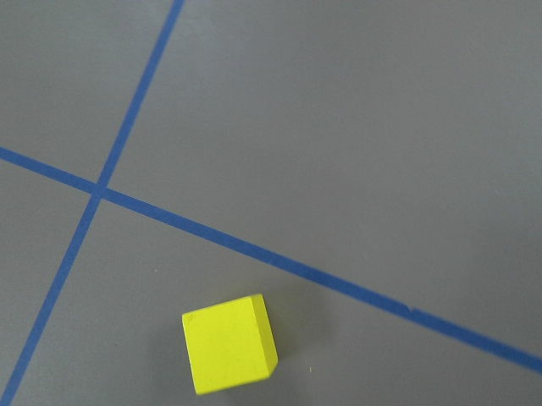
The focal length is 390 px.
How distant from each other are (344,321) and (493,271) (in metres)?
0.114

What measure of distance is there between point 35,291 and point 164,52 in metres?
0.234

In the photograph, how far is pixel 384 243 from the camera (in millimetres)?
299

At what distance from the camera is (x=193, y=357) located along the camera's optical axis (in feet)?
0.837

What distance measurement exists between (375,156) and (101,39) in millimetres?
270

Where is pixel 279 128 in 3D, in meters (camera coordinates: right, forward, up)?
(0.007, 0.325, 0.063)

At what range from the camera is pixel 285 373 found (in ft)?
0.961

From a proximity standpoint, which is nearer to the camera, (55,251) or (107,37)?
(55,251)

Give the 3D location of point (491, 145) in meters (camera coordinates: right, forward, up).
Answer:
(0.168, 0.299, 0.045)

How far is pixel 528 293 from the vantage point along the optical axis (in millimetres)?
279

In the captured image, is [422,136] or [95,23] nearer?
[422,136]

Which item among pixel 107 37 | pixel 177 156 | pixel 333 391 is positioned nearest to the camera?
pixel 333 391

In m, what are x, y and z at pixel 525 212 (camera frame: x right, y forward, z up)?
(0.187, 0.288, -0.006)

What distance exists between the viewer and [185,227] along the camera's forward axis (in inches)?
12.66

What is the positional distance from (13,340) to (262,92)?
0.964 ft

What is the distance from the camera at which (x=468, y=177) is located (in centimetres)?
29.8

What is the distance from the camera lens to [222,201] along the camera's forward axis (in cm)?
32.1

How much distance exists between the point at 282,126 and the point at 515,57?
190 mm

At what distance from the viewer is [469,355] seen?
278 mm

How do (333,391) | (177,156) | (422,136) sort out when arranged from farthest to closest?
(177,156)
(422,136)
(333,391)

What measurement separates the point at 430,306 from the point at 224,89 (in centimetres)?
23.9

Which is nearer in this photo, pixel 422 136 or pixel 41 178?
pixel 422 136

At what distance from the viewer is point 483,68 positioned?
0.310m
